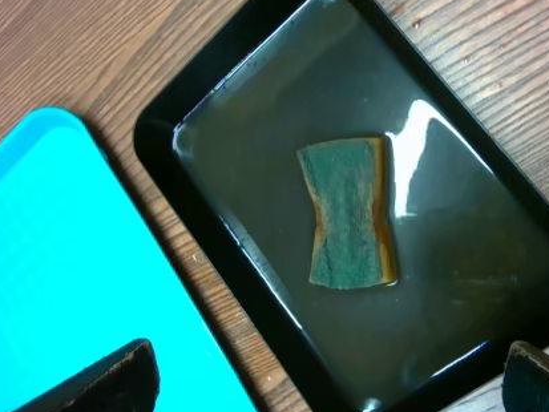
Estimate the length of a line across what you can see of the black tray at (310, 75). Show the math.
Physical span ~ 27.4 cm
Opposite edges: (205, 46), (490, 378)
Apparent span = sqrt((490 - 205)**2 + (378 - 46)**2) = 438 px
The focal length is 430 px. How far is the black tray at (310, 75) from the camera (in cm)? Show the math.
Depth = focal length * physical span / apparent span = 430 * 27.4 / 438 = 26.9 cm
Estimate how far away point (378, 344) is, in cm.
29.3
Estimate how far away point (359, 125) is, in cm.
29.0
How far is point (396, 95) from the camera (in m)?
0.282
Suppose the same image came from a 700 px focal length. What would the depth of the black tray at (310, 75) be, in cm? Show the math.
Depth = focal length * physical span / apparent span = 700 * 27.4 / 438 = 43.8 cm
